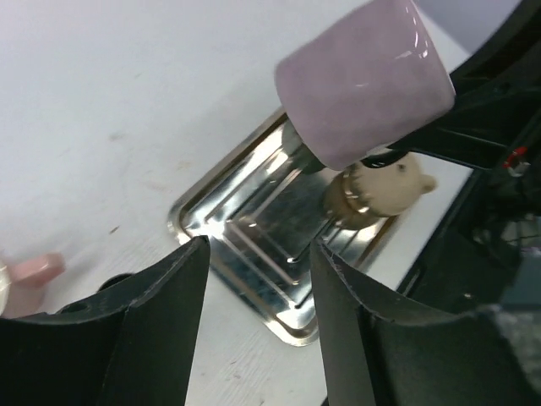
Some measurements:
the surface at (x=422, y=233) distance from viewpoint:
0.525 m
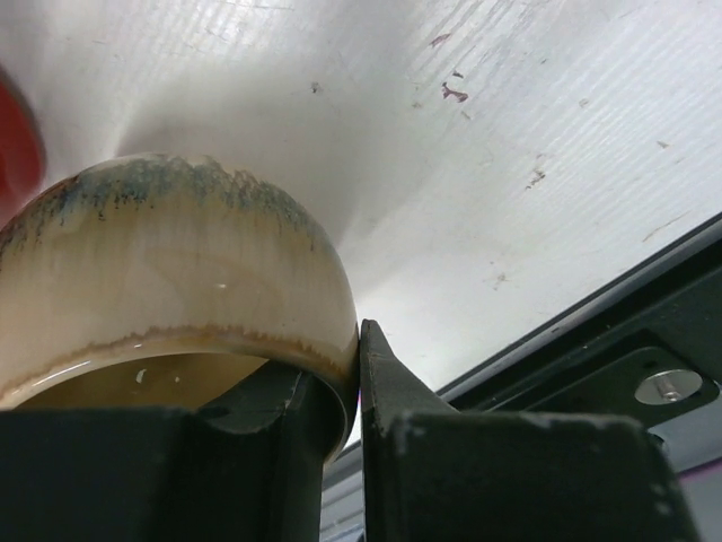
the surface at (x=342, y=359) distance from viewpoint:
0.105 m
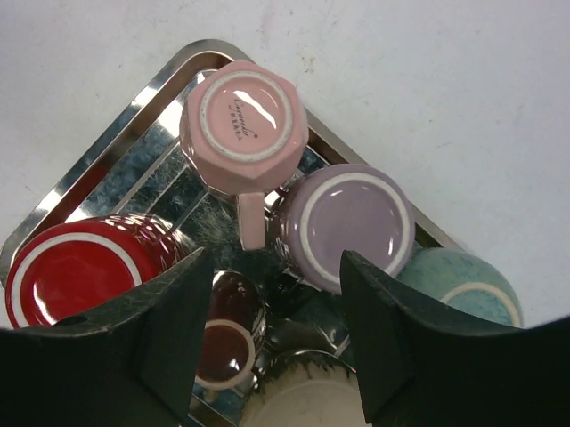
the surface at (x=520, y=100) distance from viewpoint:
0.327 m
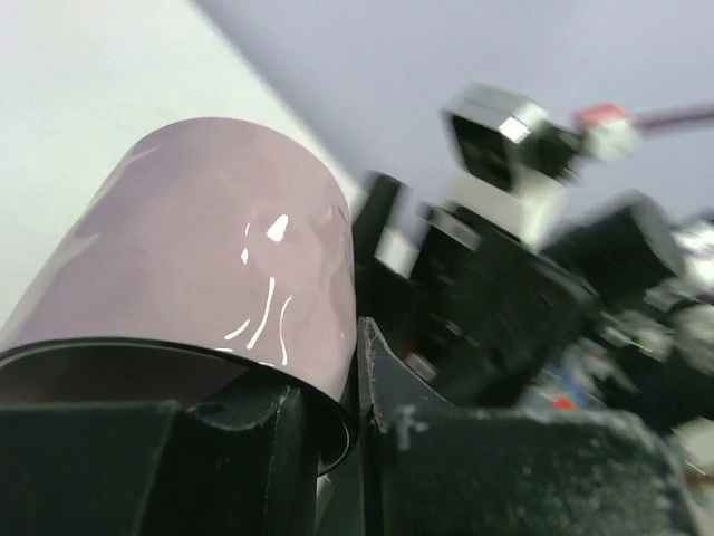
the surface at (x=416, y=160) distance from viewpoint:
0.815 m
